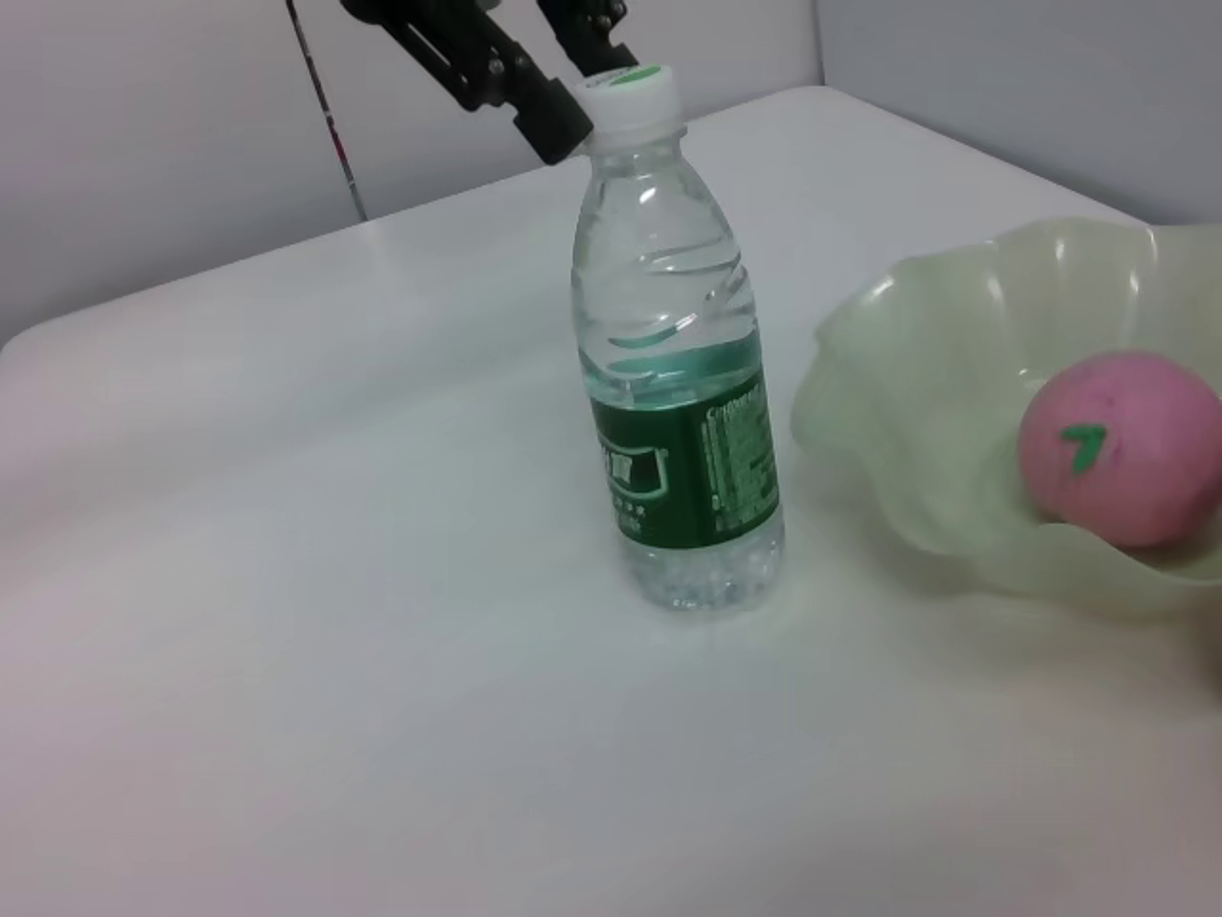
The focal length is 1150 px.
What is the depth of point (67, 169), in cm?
75.4
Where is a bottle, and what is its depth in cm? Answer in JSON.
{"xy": [663, 304], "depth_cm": 36.9}
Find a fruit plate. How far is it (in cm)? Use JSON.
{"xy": [936, 358], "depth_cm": 46.6}
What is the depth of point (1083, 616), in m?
0.375
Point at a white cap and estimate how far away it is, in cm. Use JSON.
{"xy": [634, 106], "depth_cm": 34.3}
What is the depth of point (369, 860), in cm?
34.9
